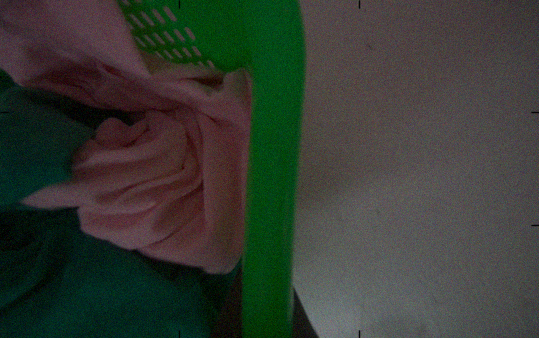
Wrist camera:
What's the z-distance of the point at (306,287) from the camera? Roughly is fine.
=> 6 in
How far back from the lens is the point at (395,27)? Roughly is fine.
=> 5 in
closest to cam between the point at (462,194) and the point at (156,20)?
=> the point at (156,20)
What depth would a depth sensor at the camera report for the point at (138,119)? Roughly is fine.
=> 6 in
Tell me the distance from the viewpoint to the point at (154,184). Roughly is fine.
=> 4 in
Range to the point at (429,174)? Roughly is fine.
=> 5 in
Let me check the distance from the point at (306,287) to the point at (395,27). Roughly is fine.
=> 7 in
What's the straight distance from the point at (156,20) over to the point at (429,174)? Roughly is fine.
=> 7 in
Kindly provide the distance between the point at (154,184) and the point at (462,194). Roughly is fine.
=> 8 in
